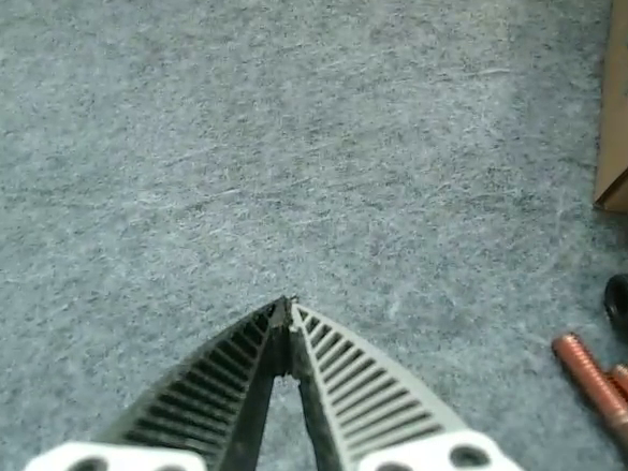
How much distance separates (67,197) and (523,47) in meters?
0.213

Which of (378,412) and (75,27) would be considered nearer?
(378,412)

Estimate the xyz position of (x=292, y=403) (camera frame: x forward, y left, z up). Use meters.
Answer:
(0.165, 0.007, -0.057)

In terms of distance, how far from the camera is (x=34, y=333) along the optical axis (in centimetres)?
18.4

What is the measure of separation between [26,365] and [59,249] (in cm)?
4.6

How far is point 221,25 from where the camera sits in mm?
243

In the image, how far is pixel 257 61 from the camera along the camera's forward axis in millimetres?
231

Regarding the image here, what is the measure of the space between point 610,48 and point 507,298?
4.94 inches

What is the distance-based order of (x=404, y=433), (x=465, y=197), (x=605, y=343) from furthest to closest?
(x=465, y=197) > (x=605, y=343) > (x=404, y=433)

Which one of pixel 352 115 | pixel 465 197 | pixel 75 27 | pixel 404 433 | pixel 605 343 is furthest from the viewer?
pixel 75 27

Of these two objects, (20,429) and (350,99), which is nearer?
(20,429)

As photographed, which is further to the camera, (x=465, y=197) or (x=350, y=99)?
(x=350, y=99)

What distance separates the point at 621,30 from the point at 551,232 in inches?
3.74

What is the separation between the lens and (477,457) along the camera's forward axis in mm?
76

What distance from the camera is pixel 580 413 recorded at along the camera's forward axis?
0.156 meters

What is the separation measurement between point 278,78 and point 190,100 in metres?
0.042

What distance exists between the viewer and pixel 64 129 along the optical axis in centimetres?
22.5

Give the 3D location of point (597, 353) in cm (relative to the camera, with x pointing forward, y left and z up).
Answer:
(16.3, -9.5, -4.0)

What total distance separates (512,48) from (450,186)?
0.079 metres

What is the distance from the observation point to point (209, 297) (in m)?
0.183

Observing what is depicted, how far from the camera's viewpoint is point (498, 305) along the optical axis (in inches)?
6.79

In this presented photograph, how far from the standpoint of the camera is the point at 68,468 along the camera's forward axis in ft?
0.235

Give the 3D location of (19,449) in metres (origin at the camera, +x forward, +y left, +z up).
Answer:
(0.167, 0.101, -0.073)
